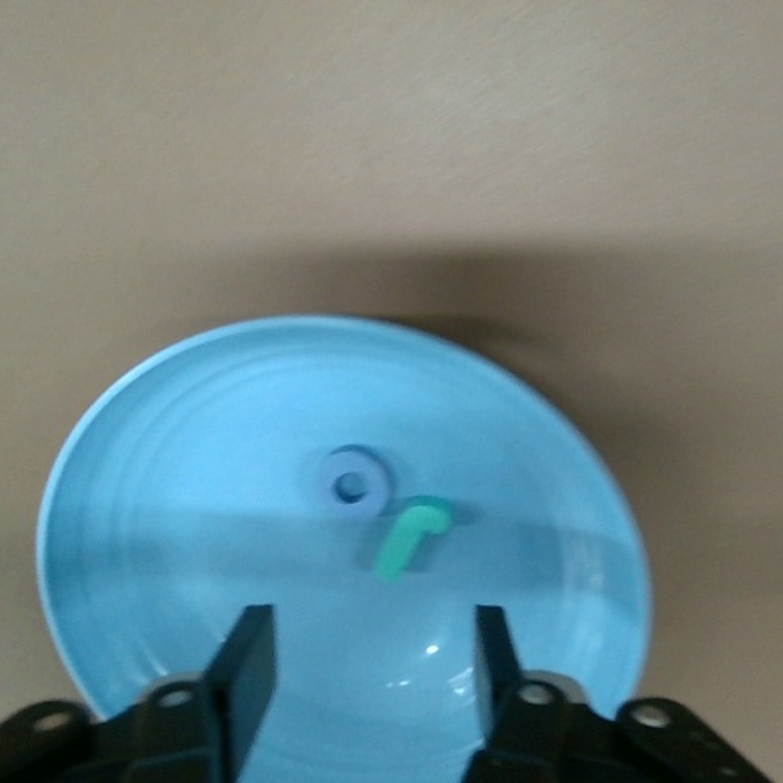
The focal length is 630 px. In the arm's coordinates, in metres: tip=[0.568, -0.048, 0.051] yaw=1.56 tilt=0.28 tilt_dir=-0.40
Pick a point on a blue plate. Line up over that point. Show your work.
Blue plate: at (132, 491)
Going straight down, the gripper lands at: (396, 538)
Gap right in the image ≈ -0.087 m
Gap up in the image ≈ 0.016 m
Image right, in the arm's axes = (cos(yaw), sin(yaw)) = (cos(1.56), sin(1.56)) = (0.011, 1.000)
Image up, in the arm's axes = (-sin(yaw), cos(yaw)) = (-1.000, 0.011)
Move = gap right × image right + gap up × image up = -0.087 × (0.011, 1.000) + 0.016 × (-1.000, 0.011) = (-0.017, -0.087) m
New position = tip + move = (0.568, -0.048) + (-0.017, -0.087) = (0.551, -0.135) m
Length of the move = √((-0.017)² + (-0.087)²) = 0.089 m
Lined up already (within 0.02 m)? 0.089 ≥ 0.02, so no
